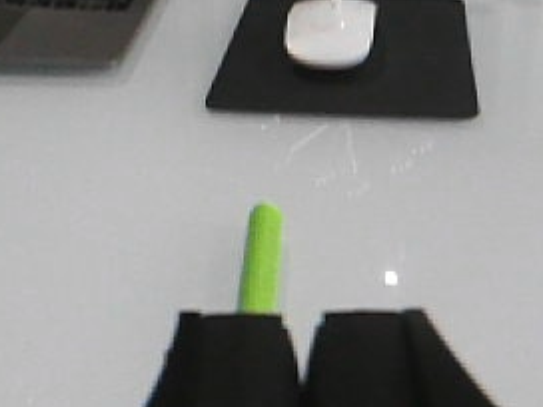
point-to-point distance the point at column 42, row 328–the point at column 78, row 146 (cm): 15.8
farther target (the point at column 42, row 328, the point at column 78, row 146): point at column 78, row 146
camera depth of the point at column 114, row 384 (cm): 38.4
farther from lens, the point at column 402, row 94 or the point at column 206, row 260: point at column 402, row 94
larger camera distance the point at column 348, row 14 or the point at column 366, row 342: point at column 348, row 14
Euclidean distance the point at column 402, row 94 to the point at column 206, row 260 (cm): 20.2
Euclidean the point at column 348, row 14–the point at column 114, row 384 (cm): 34.2
